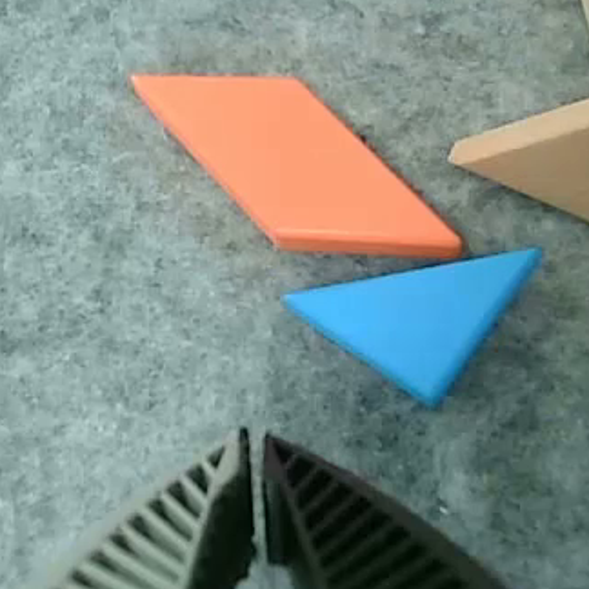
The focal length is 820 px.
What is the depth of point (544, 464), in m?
0.148
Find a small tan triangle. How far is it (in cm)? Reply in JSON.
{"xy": [579, 159], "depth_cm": 14.6}
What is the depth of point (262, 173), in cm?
15.8
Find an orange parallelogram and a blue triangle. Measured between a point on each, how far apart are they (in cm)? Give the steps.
Orange parallelogram: pixel (304, 177), depth ~ 15.7 cm
Blue triangle: pixel (417, 324), depth ~ 14.7 cm
Difference across the image ~ 3.5 cm
Depth difference = 15.7 - 14.7 = 1.0 cm
Distance = sqrt(difference across the image**2 + depth difference**2) = sqrt(3.5**2 + 1.0**2) = 3.6 cm
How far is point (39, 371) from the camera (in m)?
0.162
